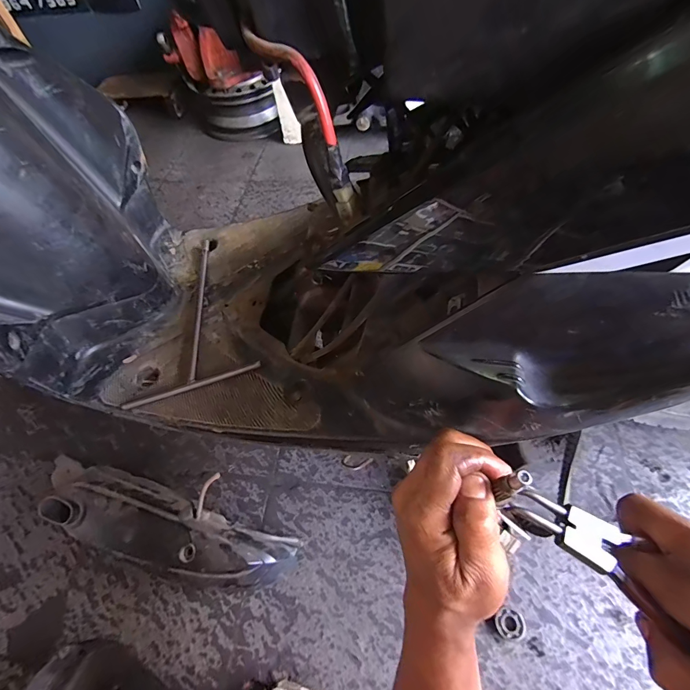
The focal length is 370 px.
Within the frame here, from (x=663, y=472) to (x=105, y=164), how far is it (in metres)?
1.00

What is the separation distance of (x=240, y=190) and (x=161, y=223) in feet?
1.81

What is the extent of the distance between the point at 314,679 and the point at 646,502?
20.38 inches

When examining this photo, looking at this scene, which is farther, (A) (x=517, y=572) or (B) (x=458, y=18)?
(A) (x=517, y=572)

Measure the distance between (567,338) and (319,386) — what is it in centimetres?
25.2

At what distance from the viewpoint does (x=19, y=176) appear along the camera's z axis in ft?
1.32

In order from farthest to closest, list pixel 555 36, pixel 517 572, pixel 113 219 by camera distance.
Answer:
pixel 517 572, pixel 113 219, pixel 555 36

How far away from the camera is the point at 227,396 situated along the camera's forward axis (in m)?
0.46

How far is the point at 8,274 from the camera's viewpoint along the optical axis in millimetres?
423

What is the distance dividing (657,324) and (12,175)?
58.0cm

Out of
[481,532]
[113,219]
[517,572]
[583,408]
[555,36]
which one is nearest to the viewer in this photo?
[555,36]

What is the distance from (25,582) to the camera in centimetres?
61.2

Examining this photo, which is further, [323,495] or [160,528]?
[323,495]

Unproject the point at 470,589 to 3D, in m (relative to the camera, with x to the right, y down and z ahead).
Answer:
(0.072, 0.139, 0.212)

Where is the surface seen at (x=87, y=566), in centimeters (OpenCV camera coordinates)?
(-42.7, 36.7, 61.7)

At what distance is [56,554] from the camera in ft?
2.08

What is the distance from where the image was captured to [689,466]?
615 mm

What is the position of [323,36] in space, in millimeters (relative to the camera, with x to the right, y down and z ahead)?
(-13, -183, 221)

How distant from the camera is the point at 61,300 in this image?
18.44 inches

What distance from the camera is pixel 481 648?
516 mm

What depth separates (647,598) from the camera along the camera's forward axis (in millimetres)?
195

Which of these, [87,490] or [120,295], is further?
[87,490]
